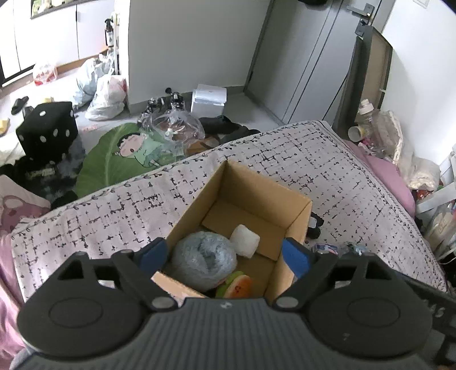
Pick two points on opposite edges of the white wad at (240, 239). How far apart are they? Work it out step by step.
Actual span: about 4.4 cm
Edges: (231, 233), (256, 250)
Span in the image = sqrt((256 - 231)^2 + (250 - 233)^2) = 30 px
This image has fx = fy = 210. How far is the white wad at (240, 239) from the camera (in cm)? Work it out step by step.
Depth = focal length * actual span / span in the image = 210 * 4.4 / 30 = 30.8 cm
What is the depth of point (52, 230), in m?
0.271
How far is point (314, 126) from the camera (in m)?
0.602
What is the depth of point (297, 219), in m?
0.329
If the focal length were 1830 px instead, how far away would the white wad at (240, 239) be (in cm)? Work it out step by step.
Depth = focal length * actual span / span in the image = 1830 * 4.4 / 30 = 268.4 cm
